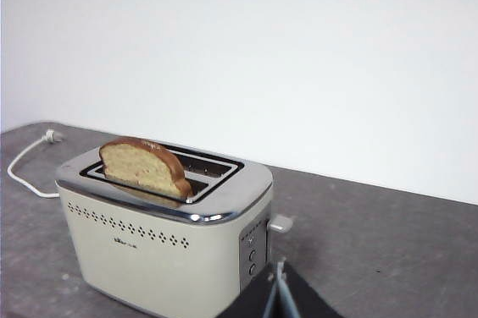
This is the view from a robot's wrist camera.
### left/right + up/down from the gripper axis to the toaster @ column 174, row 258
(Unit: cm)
Left by 11.1 cm; down by 13.6 cm

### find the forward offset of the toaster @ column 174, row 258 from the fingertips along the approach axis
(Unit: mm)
254 mm

